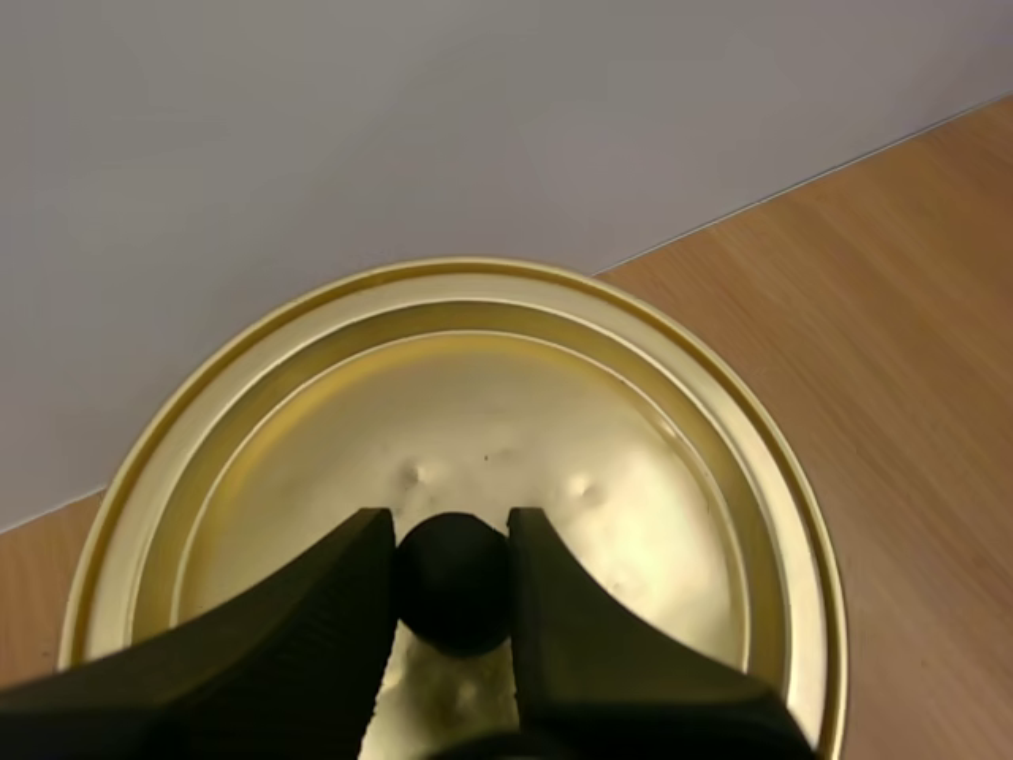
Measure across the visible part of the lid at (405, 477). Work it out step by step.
True size ~ 16.1 cm
Endpoints: (134, 445), (823, 527)
Size in pixels = sqrt((823 - 134)**2 + (527 - 445)**2) = 694 px
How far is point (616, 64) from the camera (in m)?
0.266
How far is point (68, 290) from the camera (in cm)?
21.6
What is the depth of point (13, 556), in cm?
33.9
